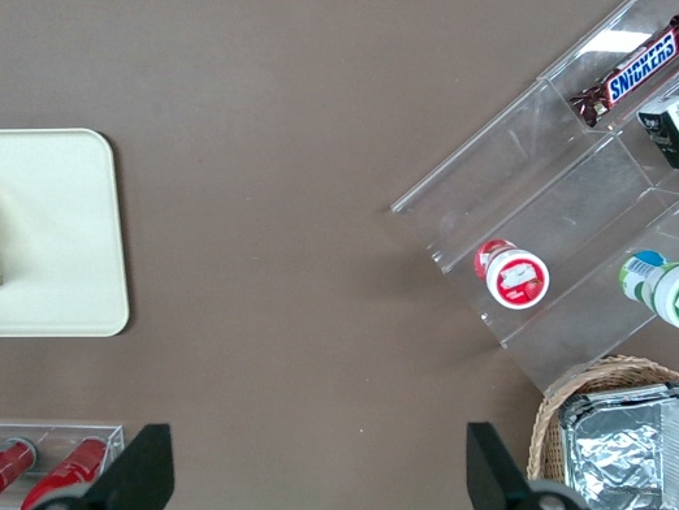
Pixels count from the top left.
Compute the depth of point x=619, y=199 in camera coordinates. -> 0.596 meters.
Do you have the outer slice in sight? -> No.
Tell me how far into the scene the tray located at x=63, y=268 sits, measured from the camera. Answer 'absent' if you can't see it. -> 0.652 meters.
